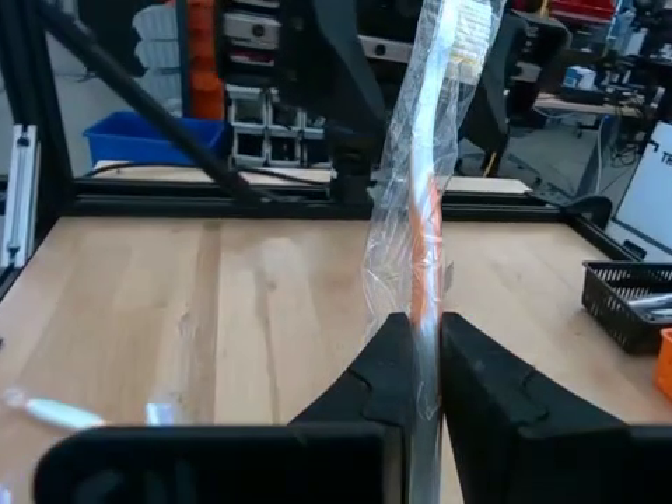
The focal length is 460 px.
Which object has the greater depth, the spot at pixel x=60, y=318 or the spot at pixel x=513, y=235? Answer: From the camera's viewpoint, the farther of the spot at pixel x=60, y=318 and the spot at pixel x=513, y=235 is the spot at pixel x=513, y=235.
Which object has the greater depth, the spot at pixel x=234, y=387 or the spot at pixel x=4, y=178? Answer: From the camera's viewpoint, the farther of the spot at pixel x=234, y=387 and the spot at pixel x=4, y=178 is the spot at pixel x=4, y=178.
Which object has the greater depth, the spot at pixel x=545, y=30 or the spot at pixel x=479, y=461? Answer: From the camera's viewpoint, the farther of the spot at pixel x=545, y=30 and the spot at pixel x=479, y=461 is the spot at pixel x=545, y=30.
